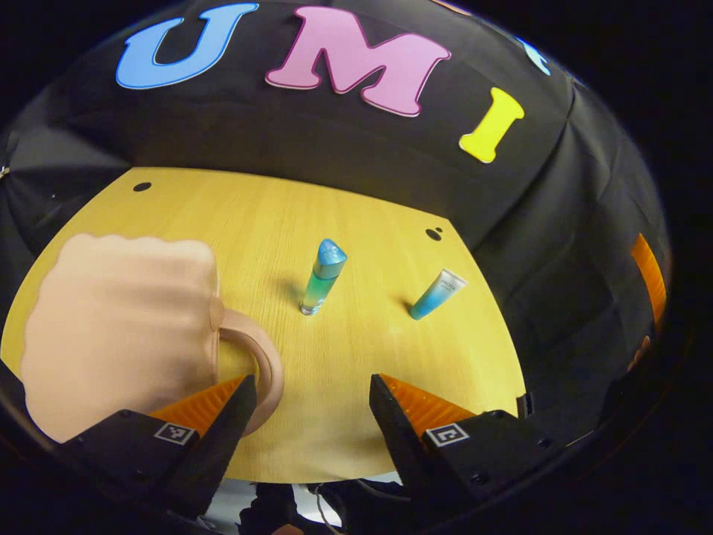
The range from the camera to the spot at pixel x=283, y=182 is 24.3 in.
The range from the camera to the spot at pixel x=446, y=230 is 29.5 in.
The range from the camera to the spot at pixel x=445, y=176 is 24.4 in.
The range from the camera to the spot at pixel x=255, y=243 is 17.1 in.
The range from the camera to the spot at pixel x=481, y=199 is 27.7 in.
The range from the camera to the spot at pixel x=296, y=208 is 21.8 in.
